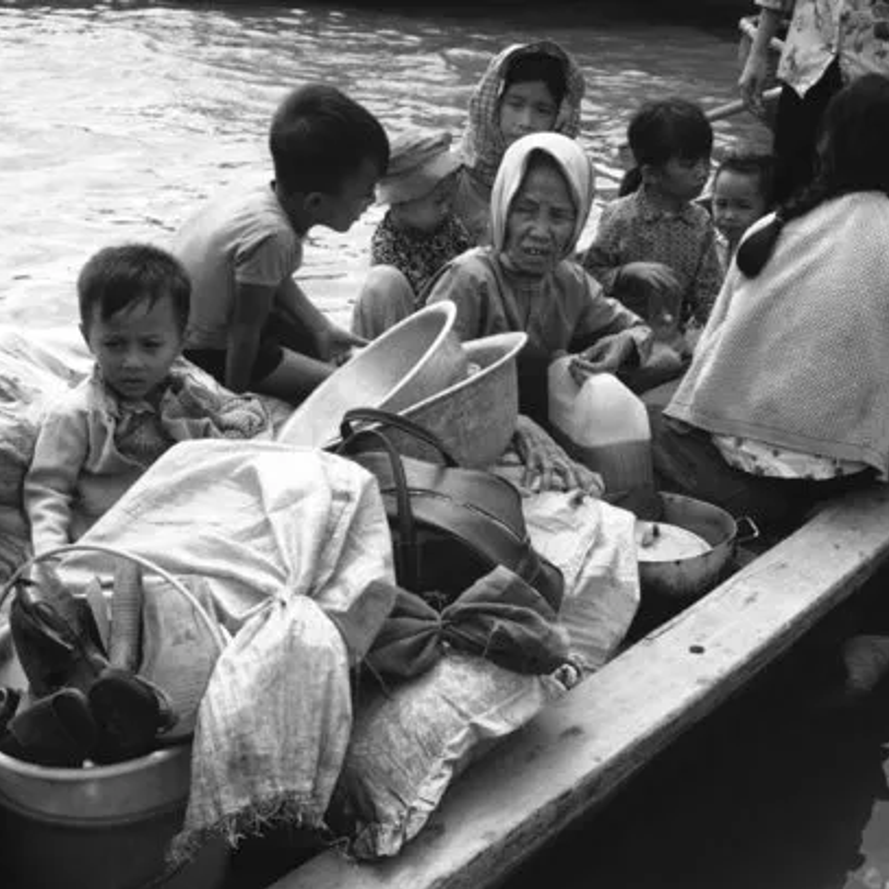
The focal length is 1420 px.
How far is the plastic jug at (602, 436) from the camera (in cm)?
360.0
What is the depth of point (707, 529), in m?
3.32
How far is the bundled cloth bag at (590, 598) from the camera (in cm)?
300.8
